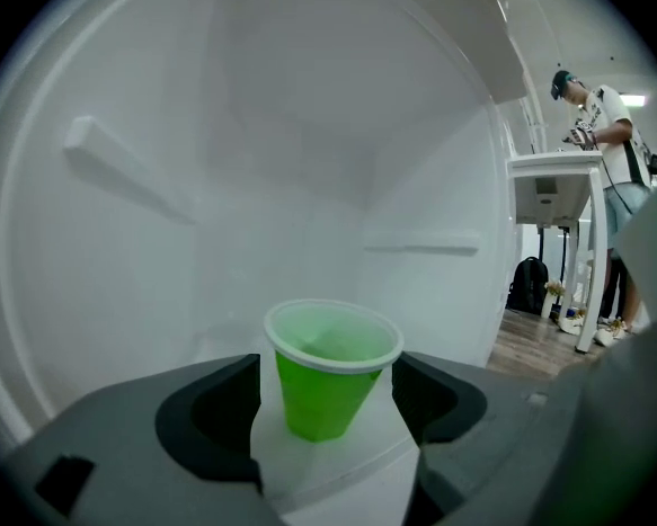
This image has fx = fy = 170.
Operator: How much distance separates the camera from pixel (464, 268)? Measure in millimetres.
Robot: approximately 121 mm
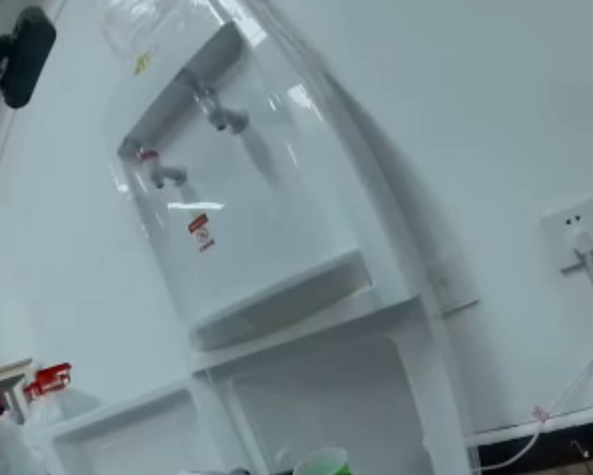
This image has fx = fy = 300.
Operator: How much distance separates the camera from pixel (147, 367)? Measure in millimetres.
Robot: approximately 813 mm
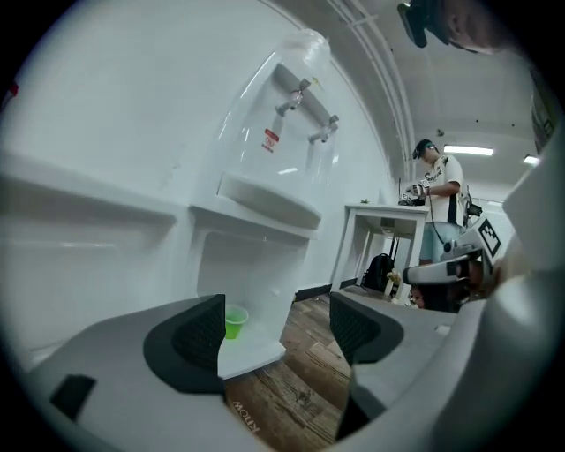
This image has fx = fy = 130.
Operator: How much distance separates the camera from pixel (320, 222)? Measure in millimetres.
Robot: approximately 307 mm
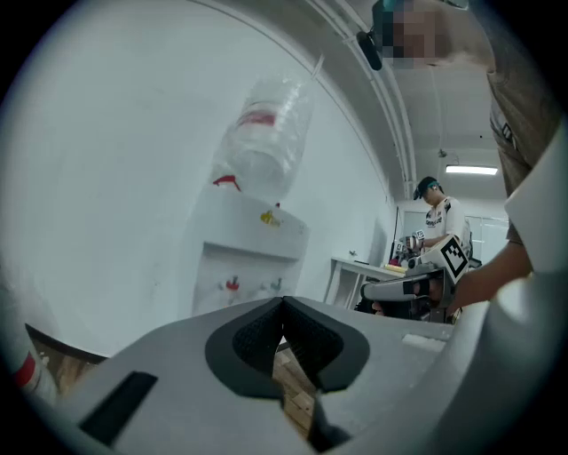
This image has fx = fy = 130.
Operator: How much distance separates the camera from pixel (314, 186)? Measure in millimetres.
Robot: approximately 844 mm
